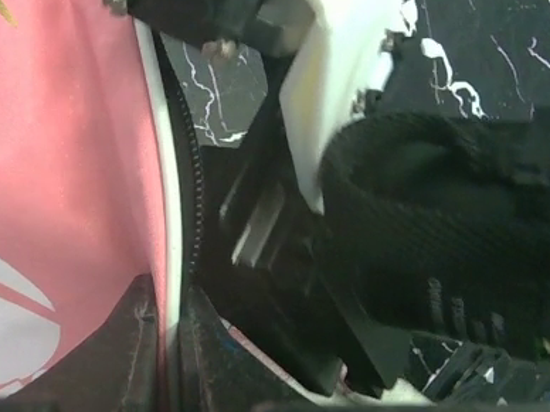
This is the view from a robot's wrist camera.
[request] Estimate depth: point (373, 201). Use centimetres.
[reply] About 14.4 centimetres.
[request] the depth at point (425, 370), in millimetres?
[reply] About 416 millimetres.
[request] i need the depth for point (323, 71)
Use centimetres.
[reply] About 13.2 centimetres.
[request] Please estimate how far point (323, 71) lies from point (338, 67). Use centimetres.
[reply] About 0.4 centimetres.
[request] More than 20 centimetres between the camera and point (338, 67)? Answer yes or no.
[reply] No.
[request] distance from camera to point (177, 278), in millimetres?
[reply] About 116 millimetres.
